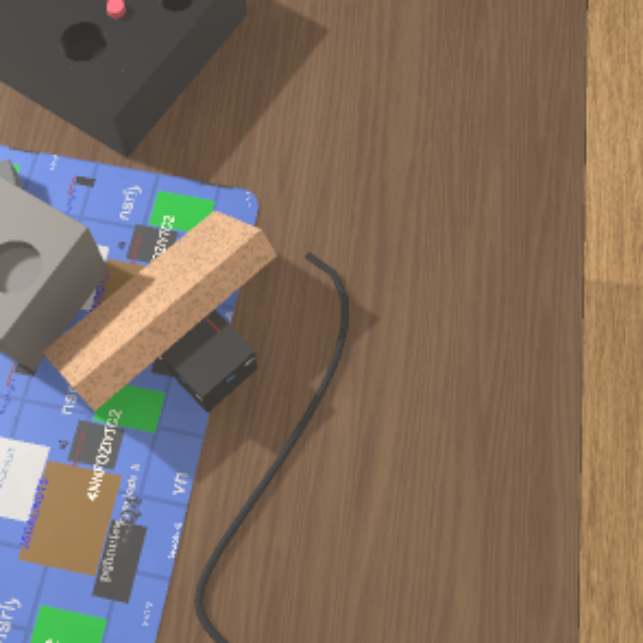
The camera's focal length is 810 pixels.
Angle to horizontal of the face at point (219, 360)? 1 degree
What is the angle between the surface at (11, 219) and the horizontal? 0 degrees
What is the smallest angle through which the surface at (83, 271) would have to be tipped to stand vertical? 0 degrees
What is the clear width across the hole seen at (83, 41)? 3.8 cm
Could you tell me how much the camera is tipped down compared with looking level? 69 degrees
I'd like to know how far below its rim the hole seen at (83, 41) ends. 1.8 cm
